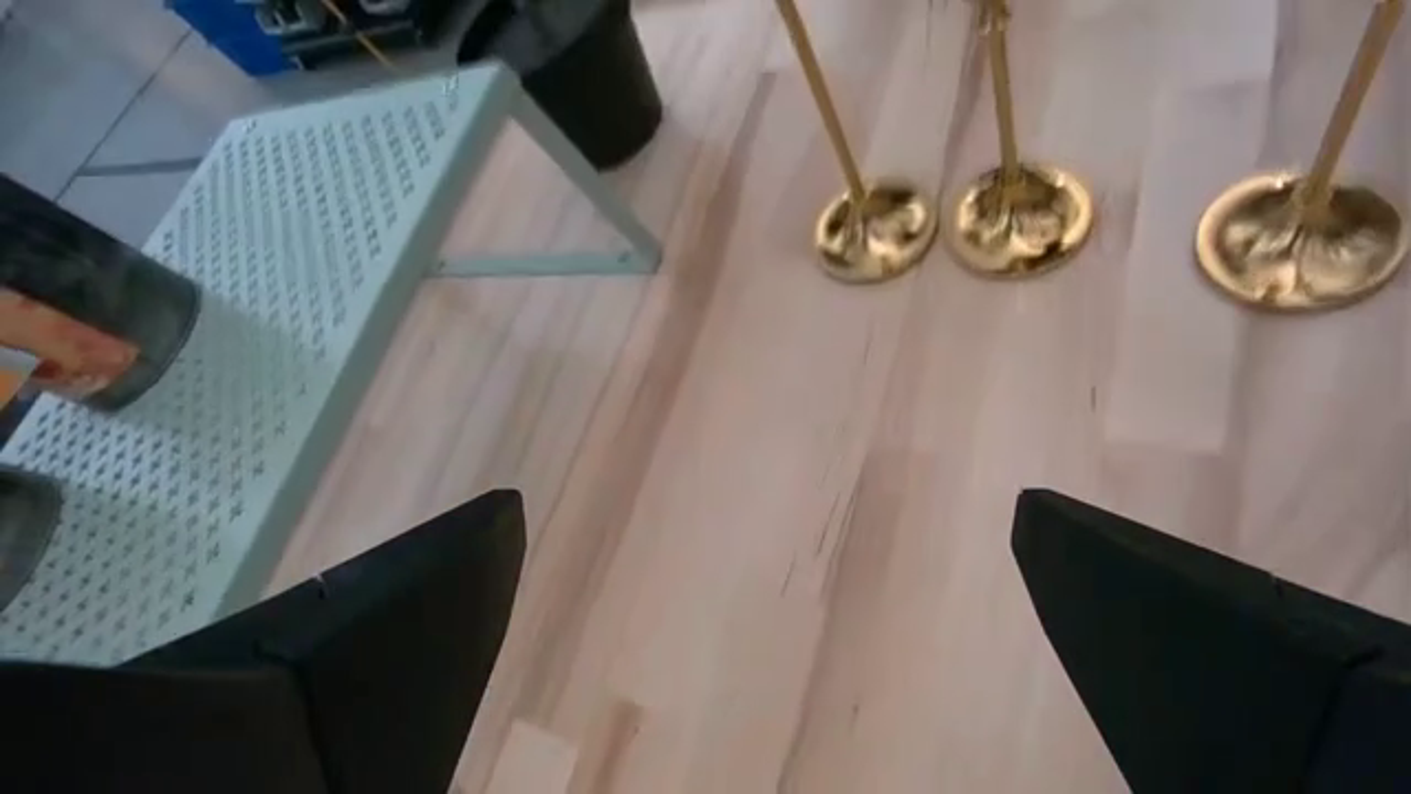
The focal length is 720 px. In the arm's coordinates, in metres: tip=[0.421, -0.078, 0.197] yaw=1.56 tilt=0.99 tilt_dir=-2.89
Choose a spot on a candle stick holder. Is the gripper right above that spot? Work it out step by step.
Candle stick holder: pixel (1301, 234)
Where the gripper would land: (941, 731)
Error right in the image ≈ 0.170 m
Error up in the image ≈ 0.162 m
Image right, in the arm's axes = (cos(yaw), sin(yaw)) = (cos(1.56), sin(1.56)) = (0.011, 1.000)
Image up, in the arm's axes = (-sin(yaw), cos(yaw)) = (-1.000, 0.011)
Move = error right × image right + error up × image up = 0.170 × (0.011, 1.000) + 0.162 × (-1.000, 0.011) = (-0.160, 0.172) m
New position = tip + move = (0.421, -0.078) + (-0.160, 0.172) = (0.261, 0.094) m
Length of the move = √((-0.160)² + 0.172²) = 0.235 m
Lined up (within 0.02 m)? 0.235 ≥ 0.02, so no
